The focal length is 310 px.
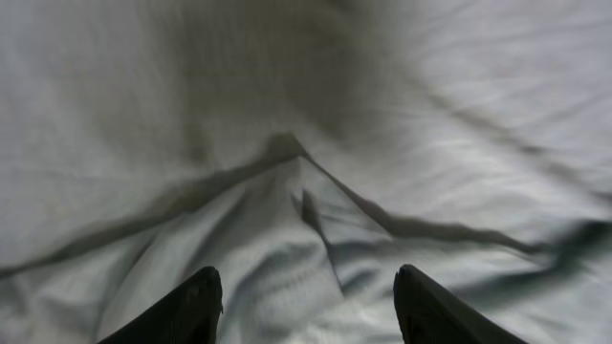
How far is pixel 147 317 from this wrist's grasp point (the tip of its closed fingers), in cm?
4.6

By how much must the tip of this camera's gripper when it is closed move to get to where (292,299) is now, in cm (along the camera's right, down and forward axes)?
(-0.7, 3.0, 6.0)

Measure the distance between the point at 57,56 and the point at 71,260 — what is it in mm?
85

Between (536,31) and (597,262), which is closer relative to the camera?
(536,31)

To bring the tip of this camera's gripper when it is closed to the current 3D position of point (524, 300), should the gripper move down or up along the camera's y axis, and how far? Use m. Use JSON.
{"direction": "down", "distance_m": 0.041}

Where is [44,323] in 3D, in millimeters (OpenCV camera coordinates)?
(-119, 68, 139)

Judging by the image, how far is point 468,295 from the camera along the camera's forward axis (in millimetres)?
172

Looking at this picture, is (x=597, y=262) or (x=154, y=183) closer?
(x=154, y=183)

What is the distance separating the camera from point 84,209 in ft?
0.43

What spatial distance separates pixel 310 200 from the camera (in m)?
0.15

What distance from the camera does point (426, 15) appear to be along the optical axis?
0.14 meters

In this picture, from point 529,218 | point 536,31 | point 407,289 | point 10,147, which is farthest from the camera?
point 529,218

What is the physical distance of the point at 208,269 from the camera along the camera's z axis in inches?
3.48

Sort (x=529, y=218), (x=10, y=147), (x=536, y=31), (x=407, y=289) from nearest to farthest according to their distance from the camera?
1. (x=407, y=289)
2. (x=10, y=147)
3. (x=536, y=31)
4. (x=529, y=218)

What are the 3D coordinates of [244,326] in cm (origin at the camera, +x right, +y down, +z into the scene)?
(-3.2, 7.6, 15.4)

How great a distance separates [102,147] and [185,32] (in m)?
0.06

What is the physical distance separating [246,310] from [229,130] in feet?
0.29

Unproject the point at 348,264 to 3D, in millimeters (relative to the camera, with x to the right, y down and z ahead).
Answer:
(20, 46, 156)

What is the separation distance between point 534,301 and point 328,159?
152 mm

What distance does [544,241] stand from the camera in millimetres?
172

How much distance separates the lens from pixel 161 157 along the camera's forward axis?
132 millimetres

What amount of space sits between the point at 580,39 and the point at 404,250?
5.31 inches

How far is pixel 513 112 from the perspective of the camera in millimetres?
153

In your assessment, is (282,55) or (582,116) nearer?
(282,55)

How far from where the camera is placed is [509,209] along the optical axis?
6.46 inches

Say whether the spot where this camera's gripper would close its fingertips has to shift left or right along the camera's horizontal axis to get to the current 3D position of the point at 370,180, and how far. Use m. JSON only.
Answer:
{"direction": "right", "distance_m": 0.030}

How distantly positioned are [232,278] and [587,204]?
0.642 feet
